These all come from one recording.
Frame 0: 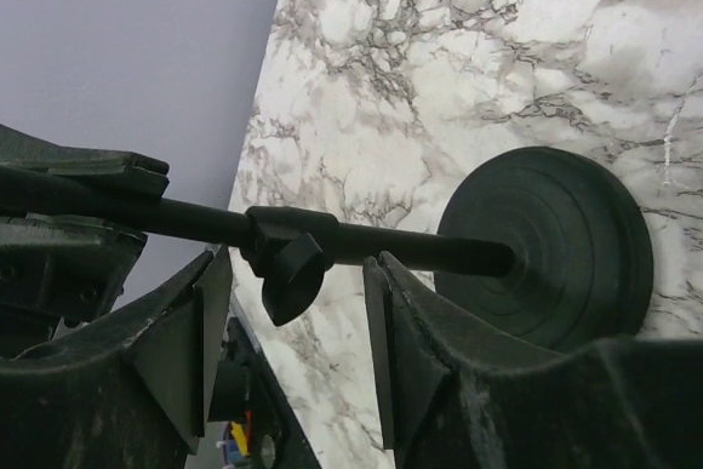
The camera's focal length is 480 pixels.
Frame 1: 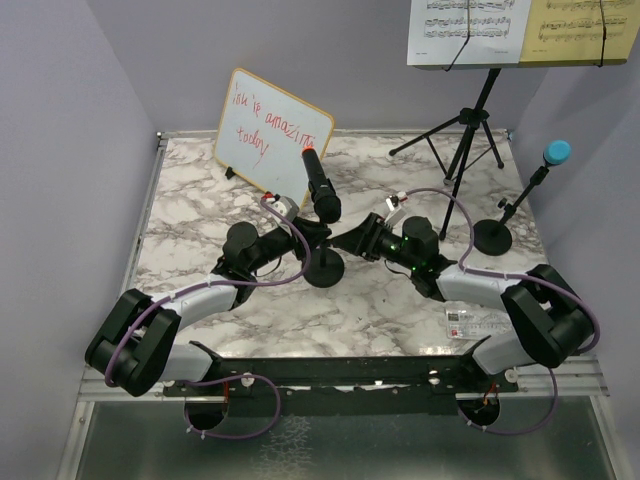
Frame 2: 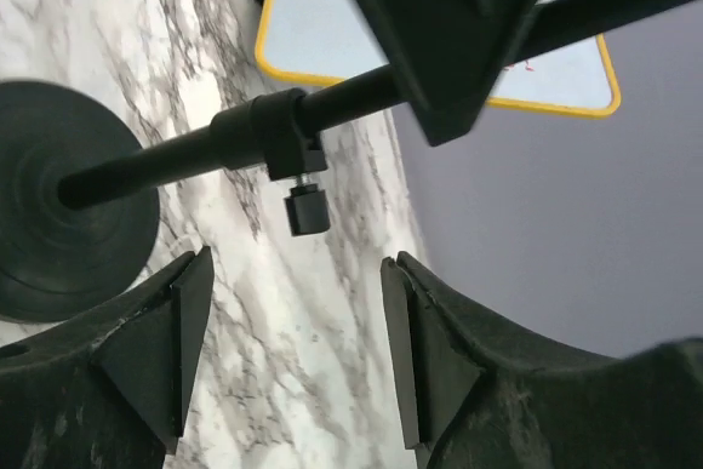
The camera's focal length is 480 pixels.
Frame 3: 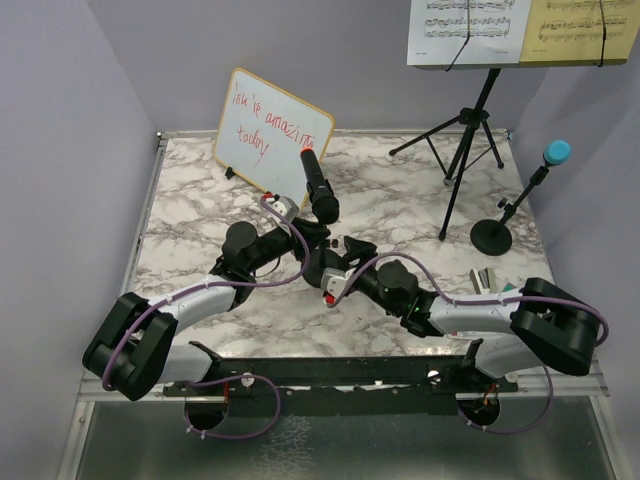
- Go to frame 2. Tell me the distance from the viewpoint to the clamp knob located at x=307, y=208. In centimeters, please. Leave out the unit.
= 14
